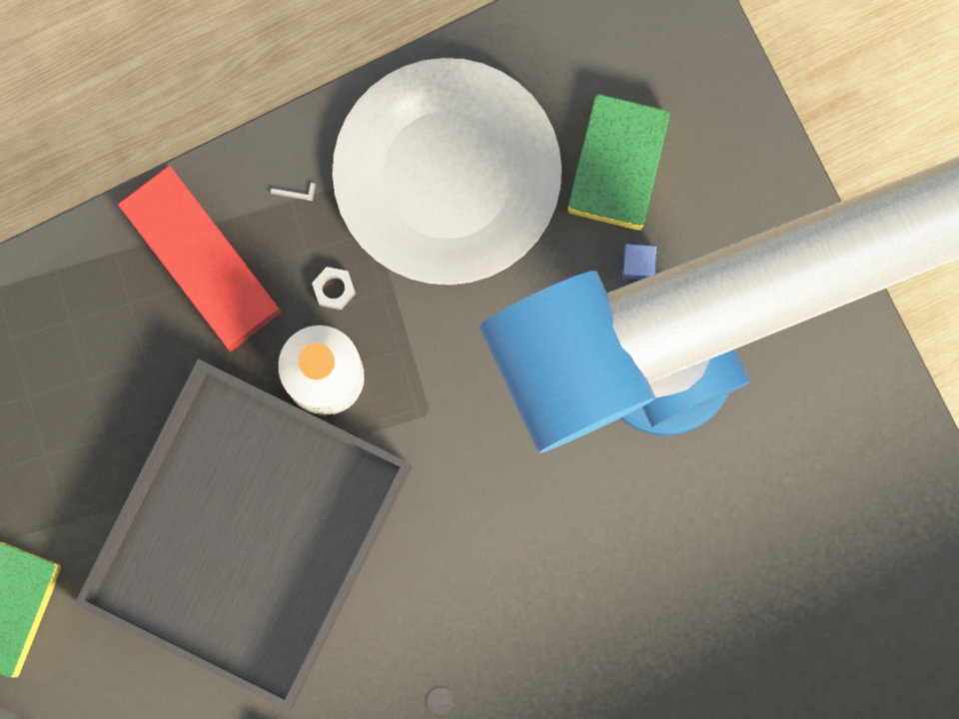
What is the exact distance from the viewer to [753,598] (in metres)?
2.716

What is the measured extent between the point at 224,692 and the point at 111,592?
0.129 meters

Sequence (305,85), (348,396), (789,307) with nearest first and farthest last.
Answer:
(789,307) < (348,396) < (305,85)

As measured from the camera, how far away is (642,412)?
2696 millimetres

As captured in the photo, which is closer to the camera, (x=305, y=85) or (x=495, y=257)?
(x=495, y=257)

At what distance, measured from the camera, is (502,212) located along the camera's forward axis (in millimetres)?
2742

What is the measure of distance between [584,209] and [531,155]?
0.071m

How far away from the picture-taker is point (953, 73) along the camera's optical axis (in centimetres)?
359.2

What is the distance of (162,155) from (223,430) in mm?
916

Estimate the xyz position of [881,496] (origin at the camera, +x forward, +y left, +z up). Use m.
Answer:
(2.725, -0.345, -0.118)

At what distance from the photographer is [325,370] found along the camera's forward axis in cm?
259.0

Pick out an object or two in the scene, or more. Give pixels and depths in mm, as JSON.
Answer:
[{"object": "bin", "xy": [244, 534], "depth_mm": 2718}, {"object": "block", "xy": [200, 258], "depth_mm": 2708}]

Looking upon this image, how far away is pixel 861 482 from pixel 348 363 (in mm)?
460

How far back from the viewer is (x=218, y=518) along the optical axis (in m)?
2.719

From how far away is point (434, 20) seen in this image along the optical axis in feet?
11.803

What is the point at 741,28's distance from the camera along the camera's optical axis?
2762mm

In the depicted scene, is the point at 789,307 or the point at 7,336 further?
the point at 7,336

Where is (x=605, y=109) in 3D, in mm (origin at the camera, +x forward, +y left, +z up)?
(2720, -108, 214)
